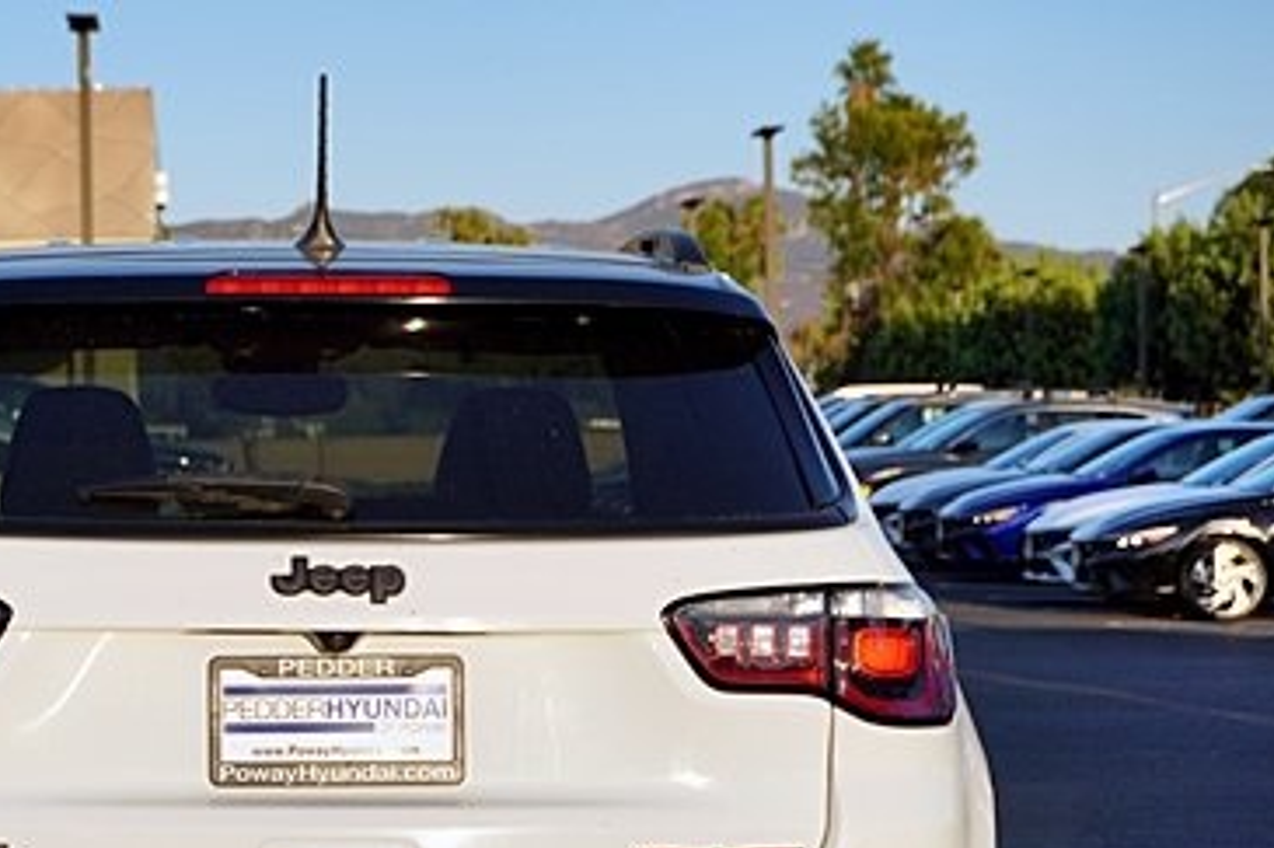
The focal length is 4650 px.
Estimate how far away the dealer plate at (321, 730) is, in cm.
563.0
